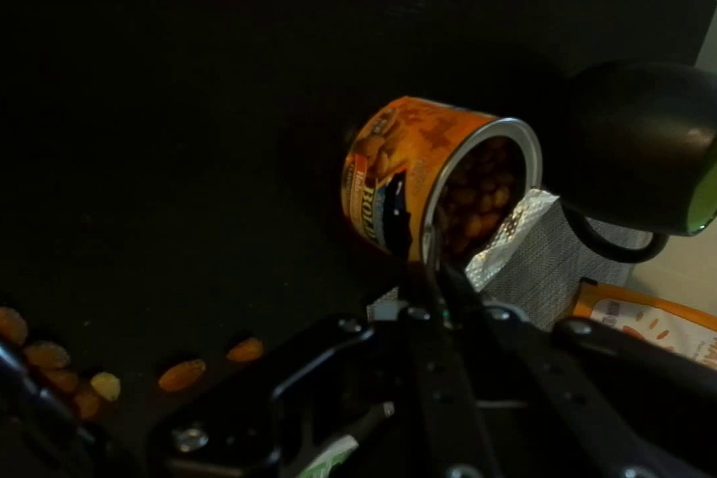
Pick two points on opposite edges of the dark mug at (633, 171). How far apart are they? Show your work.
Physical span ~ 13.5 cm
Opposite edges: (601, 255), (676, 65)
Span in pixels = sqrt((676 - 601)**2 + (255 - 65)**2) = 204 px
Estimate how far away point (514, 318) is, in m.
0.128
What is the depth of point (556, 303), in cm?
48.0
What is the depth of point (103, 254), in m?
0.192
